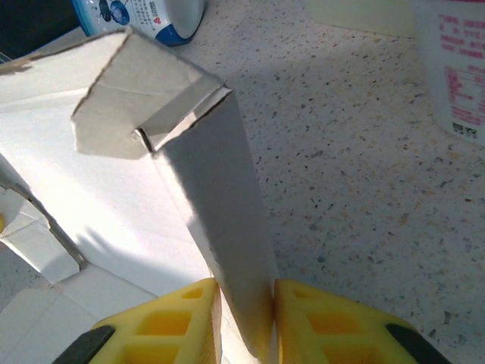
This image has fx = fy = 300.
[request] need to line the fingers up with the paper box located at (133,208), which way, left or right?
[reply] left
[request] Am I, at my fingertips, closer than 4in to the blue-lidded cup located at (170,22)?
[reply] no
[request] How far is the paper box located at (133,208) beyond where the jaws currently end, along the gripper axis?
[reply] approximately 5.4cm
